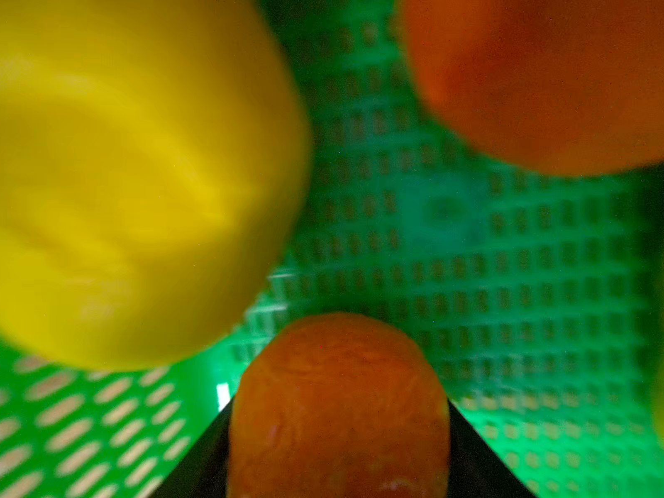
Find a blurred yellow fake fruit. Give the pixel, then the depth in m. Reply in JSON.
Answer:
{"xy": [100, 194], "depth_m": 0.047}

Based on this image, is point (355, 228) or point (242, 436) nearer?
point (242, 436)

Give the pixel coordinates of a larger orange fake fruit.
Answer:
[553,77]

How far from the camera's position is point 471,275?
0.307 ft

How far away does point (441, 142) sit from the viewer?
0.09 metres

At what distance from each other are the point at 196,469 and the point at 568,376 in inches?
4.62

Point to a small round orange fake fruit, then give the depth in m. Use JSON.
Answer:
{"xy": [337, 367], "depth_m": 0.070}

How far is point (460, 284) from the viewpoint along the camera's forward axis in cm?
9.5

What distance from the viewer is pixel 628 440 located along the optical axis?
0.10 m

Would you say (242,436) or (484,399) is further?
(484,399)

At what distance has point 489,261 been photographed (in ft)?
0.30

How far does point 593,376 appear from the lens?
0.312 feet

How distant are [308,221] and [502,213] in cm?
6.3

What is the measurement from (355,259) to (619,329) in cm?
8.9

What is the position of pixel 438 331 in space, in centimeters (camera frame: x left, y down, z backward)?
(-3.8, 2.7, -9.9)

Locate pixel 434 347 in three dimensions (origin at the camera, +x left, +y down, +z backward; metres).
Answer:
(-0.037, 0.033, -0.100)

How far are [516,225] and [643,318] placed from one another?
0.166 ft

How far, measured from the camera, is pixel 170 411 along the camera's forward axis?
105mm

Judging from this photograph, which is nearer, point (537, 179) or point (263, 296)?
point (537, 179)

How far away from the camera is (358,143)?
0.09 m

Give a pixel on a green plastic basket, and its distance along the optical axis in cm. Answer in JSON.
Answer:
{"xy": [488, 259], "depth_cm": 9.2}
